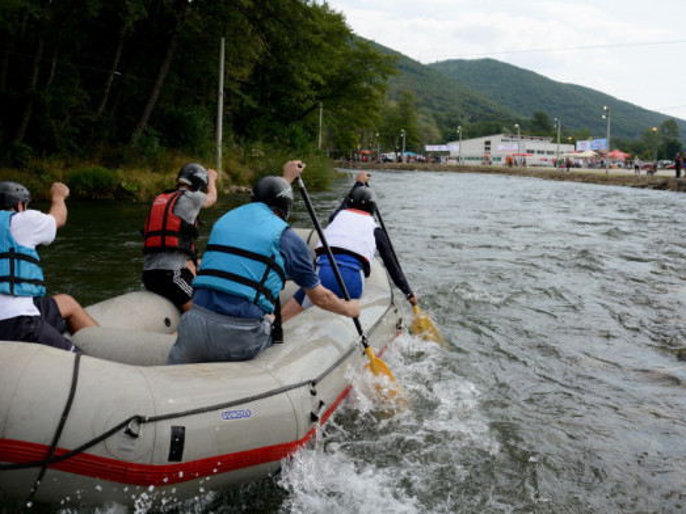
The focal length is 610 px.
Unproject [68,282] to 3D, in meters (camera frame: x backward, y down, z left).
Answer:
(-9.11, 0.38, 4.10)

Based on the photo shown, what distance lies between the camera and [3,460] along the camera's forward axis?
126 inches

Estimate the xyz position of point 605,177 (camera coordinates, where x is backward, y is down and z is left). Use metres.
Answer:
(-44.57, -5.88, -19.44)

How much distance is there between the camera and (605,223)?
19.0 meters

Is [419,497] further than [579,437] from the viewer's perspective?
No

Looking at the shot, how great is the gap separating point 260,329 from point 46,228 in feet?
5.33

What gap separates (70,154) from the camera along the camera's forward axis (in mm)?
21310

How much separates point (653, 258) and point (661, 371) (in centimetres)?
741

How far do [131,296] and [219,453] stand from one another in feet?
8.74

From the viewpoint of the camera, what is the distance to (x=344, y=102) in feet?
135

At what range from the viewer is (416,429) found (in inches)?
201

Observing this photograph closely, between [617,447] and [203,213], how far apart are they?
14.5 meters

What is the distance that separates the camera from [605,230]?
1741 cm

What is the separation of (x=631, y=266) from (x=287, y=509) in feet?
34.0

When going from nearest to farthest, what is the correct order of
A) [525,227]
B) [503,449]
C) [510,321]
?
[503,449] < [510,321] < [525,227]

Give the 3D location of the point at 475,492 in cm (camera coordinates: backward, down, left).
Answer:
(-420, 164, -92)

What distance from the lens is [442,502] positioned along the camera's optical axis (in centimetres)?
406

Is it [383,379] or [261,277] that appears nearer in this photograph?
[261,277]

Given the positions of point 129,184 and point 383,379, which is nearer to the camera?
point 383,379

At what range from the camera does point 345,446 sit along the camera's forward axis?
15.5 ft

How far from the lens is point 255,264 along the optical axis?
3.97m

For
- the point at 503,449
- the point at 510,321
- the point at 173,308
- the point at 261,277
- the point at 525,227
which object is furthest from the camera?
the point at 525,227

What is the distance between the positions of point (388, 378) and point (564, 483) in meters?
1.67
